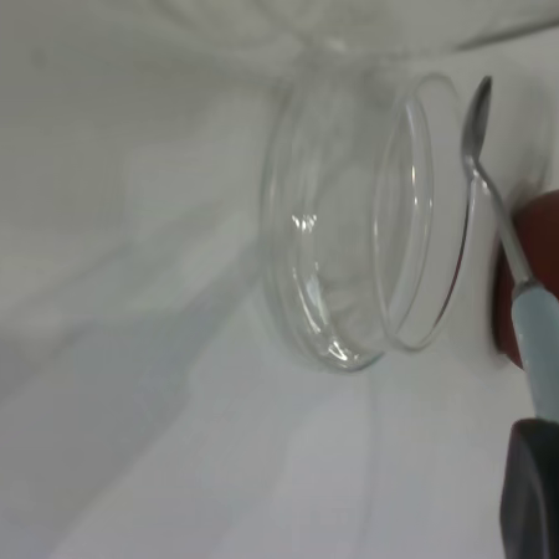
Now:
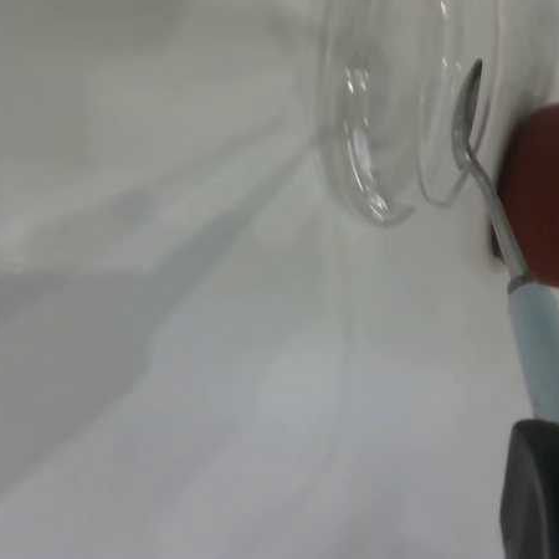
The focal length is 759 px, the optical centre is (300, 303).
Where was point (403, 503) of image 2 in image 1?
out of view
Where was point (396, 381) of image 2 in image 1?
[390, 524]
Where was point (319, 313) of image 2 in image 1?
[277, 485]
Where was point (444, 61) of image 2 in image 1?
[410, 179]
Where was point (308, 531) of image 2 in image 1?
out of view
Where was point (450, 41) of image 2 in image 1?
[416, 157]
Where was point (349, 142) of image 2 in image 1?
[296, 294]
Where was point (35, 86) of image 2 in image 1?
out of view
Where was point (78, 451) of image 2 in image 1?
out of view
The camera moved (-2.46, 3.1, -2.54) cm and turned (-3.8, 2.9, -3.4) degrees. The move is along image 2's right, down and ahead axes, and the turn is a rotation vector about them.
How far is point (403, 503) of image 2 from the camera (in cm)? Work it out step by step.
In image 1: out of view, so can't triangulate
Depth by eye ≈ 35.6 cm
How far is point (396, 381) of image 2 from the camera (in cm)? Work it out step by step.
In image 1: (390, 524)
Lens distortion: small
Corrected for the turn = (390, 524) rotated by (3.8, -2.9, 3.4) degrees = (339, 473)
Disparity in y = 473 - 381 = 92 px
Pixels from centre = 473 - 303 = 170 px
Depth = (focal length × move down - pixels from centre × move ahead) / disparity = (759 × 3.1 - 170 × (-2.54)) / 92 = (2352.9 - (-431.8)) / 92 = 2784.7 / 92 = 30.3 cm
